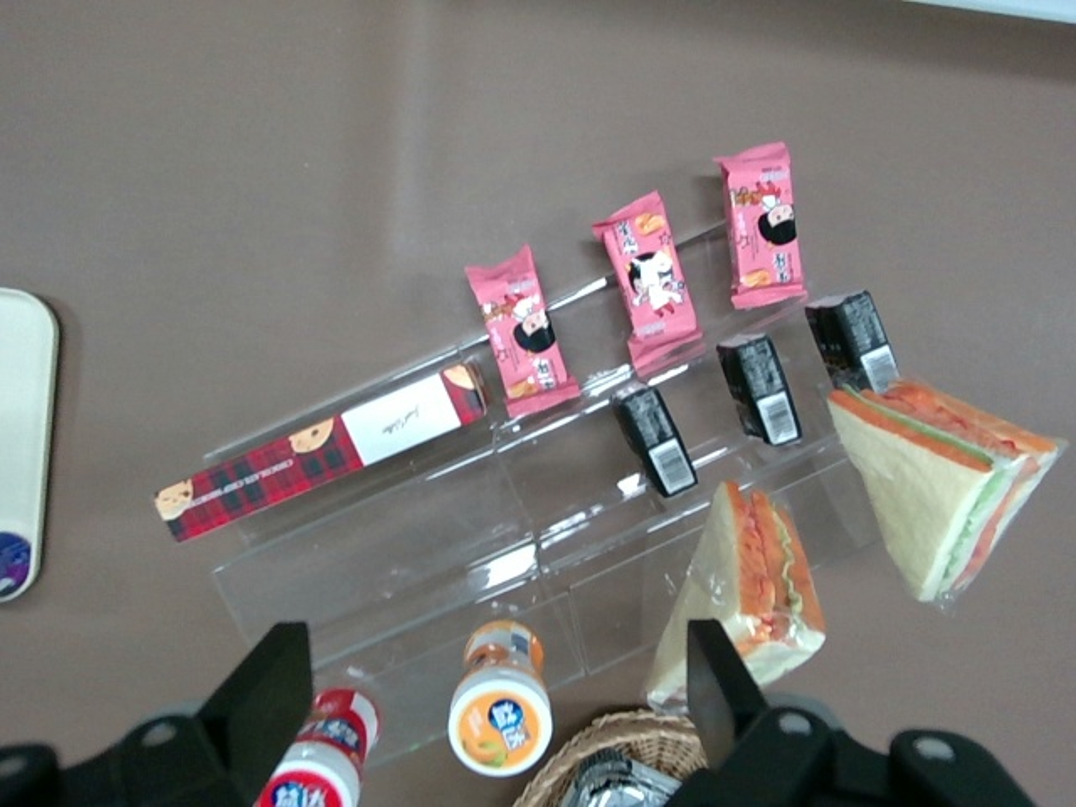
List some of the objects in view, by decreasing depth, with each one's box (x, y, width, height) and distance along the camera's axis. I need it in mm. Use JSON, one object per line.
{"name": "clear plastic display rack", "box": [207, 224, 671, 541], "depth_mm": 566}
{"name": "woven wicker basket", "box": [514, 709, 192, 98], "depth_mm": 549}
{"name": "white rounded tray", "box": [0, 289, 59, 313], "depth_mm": 541}
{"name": "pink snack packet", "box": [466, 244, 114, 173], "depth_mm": 491}
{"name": "pink snack packet", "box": [715, 143, 92, 166], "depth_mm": 485}
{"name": "pink snack packet", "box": [592, 192, 109, 178], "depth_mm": 485}
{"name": "small black box", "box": [716, 335, 86, 111], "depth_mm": 418}
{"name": "small black box", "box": [805, 291, 94, 101], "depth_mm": 417}
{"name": "small black box", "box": [612, 387, 86, 111], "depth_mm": 416}
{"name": "red and white bottle", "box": [257, 689, 123, 118], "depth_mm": 351}
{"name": "wrapped sandwich", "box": [647, 481, 178, 230], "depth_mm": 344}
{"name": "white bottle orange lid", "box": [447, 666, 106, 111], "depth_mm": 338}
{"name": "wrapped sandwich", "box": [829, 380, 234, 224], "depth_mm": 333}

